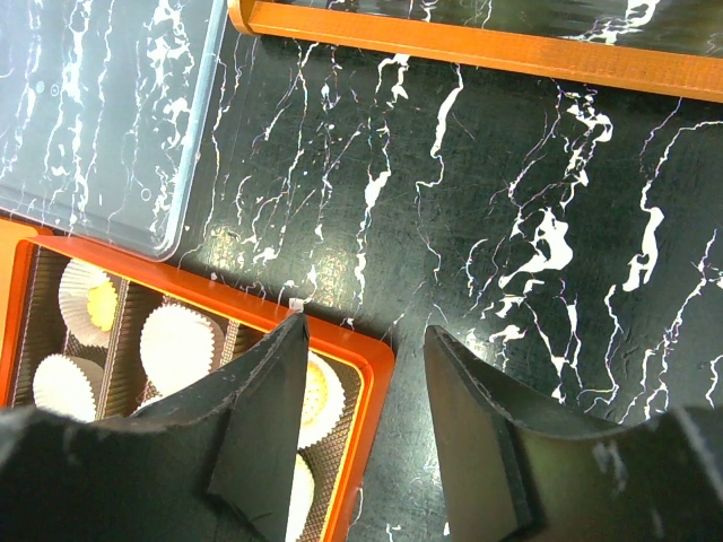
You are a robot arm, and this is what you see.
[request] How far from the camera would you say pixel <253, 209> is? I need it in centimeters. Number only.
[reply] 35.3
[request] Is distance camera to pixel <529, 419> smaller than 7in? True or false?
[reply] True.
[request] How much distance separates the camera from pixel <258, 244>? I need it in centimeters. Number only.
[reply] 35.2
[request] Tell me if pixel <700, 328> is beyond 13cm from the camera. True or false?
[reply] True.
